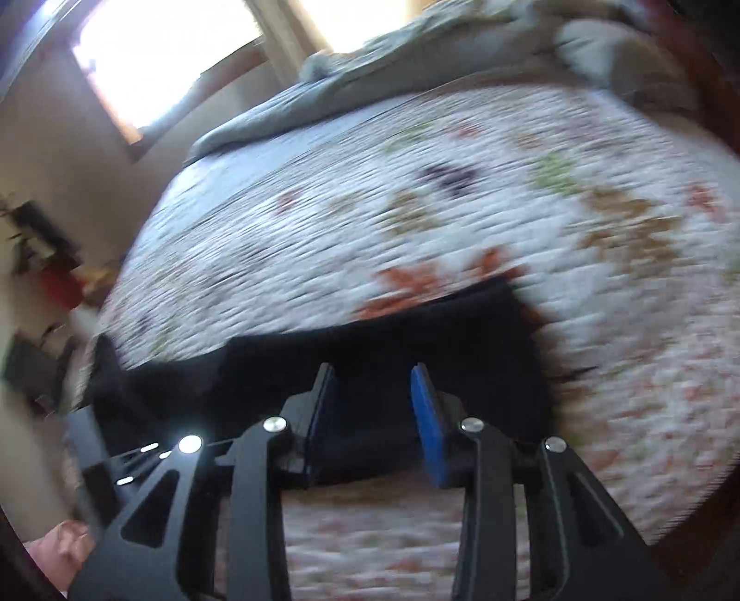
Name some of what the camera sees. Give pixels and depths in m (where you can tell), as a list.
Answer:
- pants (415,332): 0.205 m
- bright window (175,54)

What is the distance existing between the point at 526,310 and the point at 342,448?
173 millimetres

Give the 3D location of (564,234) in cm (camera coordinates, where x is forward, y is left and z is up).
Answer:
(22.0, -18.2, 6.7)

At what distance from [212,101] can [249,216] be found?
5.888 ft

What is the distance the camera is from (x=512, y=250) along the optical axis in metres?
0.235

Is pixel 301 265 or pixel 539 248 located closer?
pixel 539 248

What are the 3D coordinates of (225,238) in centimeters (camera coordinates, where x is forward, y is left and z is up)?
(47.3, 27.8, 12.4)

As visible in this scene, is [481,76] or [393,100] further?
[393,100]

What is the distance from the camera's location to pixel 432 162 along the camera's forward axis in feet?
1.148

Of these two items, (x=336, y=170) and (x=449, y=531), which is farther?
(x=336, y=170)

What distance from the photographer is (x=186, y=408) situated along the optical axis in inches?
9.43

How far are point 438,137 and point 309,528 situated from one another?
514mm

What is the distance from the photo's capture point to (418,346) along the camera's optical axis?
20.0cm

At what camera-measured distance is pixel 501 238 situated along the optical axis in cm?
24.6

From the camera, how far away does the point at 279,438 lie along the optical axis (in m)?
0.070

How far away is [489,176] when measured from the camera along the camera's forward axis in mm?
293

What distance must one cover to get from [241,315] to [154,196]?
7.657ft

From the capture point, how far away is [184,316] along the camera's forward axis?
1.225ft
